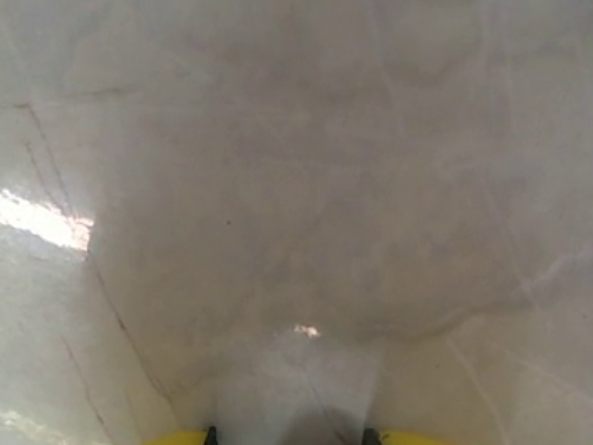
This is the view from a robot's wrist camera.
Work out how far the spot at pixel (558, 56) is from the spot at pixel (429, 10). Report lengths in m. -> 0.014 m.
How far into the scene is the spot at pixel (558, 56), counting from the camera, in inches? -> 2.6 in.
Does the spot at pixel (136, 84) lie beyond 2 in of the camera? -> Yes.
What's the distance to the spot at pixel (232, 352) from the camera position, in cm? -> 8.5 cm.
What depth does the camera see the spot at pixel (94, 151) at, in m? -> 0.073 m.
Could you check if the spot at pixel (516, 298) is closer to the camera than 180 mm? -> Yes.
